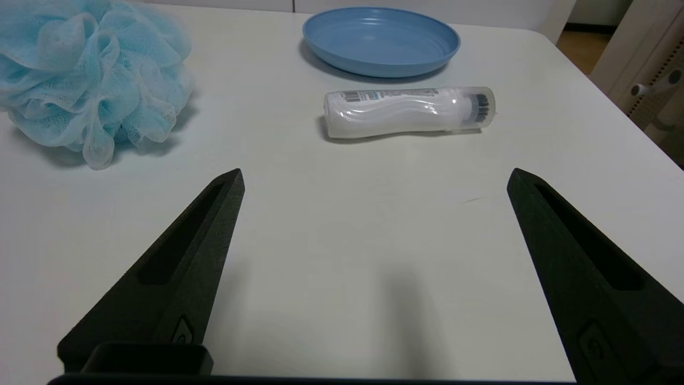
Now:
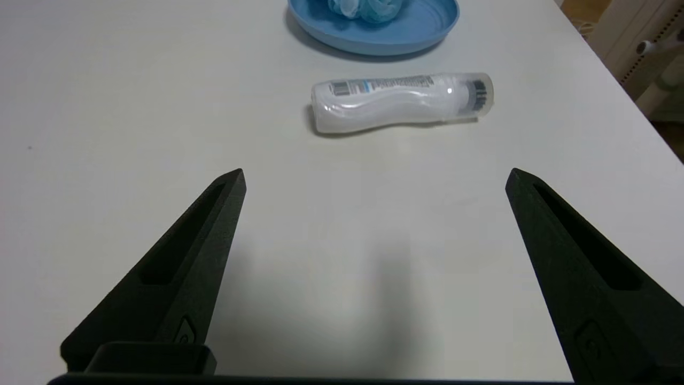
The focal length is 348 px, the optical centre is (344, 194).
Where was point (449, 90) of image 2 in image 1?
[453, 100]
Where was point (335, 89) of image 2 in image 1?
[346, 96]
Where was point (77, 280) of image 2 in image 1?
[94, 259]
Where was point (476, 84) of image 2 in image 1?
[479, 97]
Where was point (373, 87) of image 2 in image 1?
[382, 96]
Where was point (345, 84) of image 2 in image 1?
[356, 93]
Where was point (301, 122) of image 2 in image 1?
[313, 130]
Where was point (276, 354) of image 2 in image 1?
[284, 331]
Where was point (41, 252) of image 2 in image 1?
[63, 233]
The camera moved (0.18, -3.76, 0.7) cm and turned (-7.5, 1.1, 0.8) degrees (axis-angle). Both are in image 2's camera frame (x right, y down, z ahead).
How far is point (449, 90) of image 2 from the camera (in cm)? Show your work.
Same point in image 1: (453, 100)
Lens distortion: small
With the camera's turn undone = (453, 100) rotated by (7.5, -1.1, -0.8) degrees = (449, 48)
Shift in y = 48 - 90 = -42 px
Pixels from centre = 48 - 194 = -146 px
Depth = (focal length * move down - pixels from centre * move ahead) / shift = (348 * (-3.76) - (-146) * 0.7) / (-42) = (-1308.48 - (-102.2)) / (-42) = -1206.28 / (-42) = 28.7 cm
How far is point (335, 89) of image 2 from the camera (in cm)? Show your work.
Same point in image 1: (346, 96)
Lens distortion: small
With the camera's turn undone = (346, 96) rotated by (7.5, -1.1, -0.8) degrees = (337, 45)
Shift in y = 45 - 89 = -44 px
Pixels from centre = 45 - 194 = -149 px
Depth = (focal length * move down - pixels from centre * move ahead) / shift = (348 * (-3.76) - (-149) * 0.7) / (-44) = (-1308.48 - (-104.3)) / (-44) = -1204.18 / (-44) = 27.4 cm
